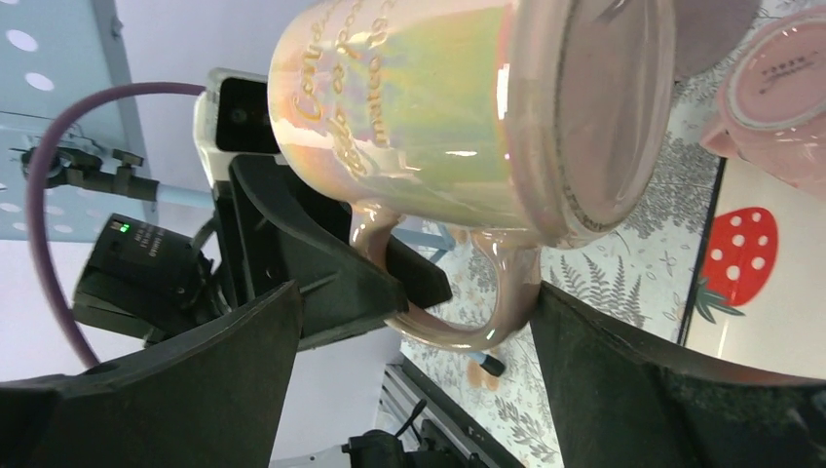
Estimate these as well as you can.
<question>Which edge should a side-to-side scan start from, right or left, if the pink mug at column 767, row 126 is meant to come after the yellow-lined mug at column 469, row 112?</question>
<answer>Left.</answer>
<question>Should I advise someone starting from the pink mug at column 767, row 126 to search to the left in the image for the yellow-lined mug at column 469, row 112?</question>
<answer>Yes.</answer>
